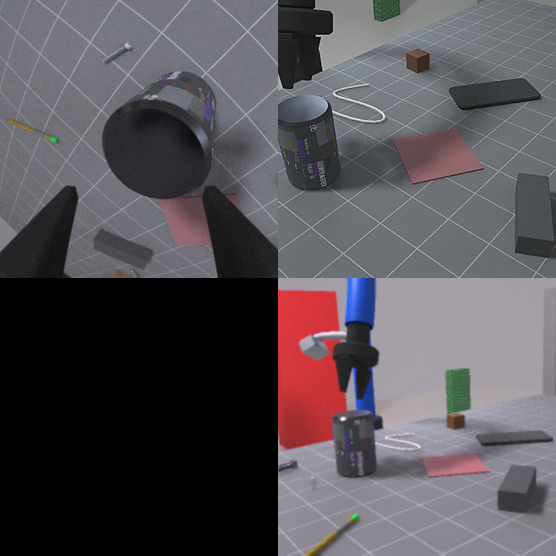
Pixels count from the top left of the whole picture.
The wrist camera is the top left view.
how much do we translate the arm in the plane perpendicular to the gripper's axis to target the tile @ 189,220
right 72 millimetres / down 174 millimetres
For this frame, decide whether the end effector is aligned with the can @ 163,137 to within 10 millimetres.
no
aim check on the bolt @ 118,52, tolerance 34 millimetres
no
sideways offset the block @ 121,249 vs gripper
left 34 millimetres
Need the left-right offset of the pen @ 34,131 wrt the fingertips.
left 172 millimetres
